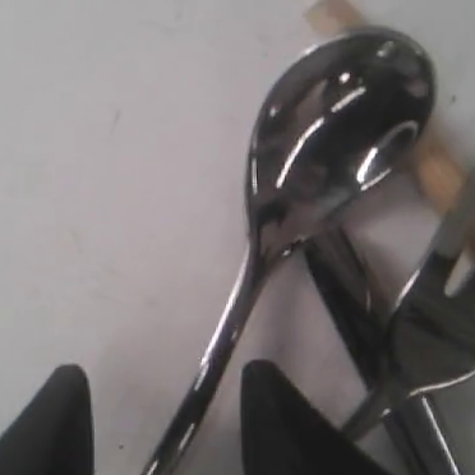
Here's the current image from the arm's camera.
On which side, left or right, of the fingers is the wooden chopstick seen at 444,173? For the wooden chopstick seen at 444,173, it's right.
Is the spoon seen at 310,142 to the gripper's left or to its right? It's right for the spoon seen at 310,142.
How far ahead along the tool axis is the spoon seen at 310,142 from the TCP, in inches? 1.2 in in the pointing direction.
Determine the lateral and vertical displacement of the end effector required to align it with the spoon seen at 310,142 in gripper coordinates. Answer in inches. To center the spoon seen at 310,142 on the tool axis, the gripper moves 1.3 in to the right and 2.1 in up.
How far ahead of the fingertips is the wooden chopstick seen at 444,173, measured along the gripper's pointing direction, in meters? About 0.033 m, forward only.
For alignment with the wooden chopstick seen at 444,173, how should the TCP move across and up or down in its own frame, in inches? You'd move 2.5 in to the right and 1.8 in up.
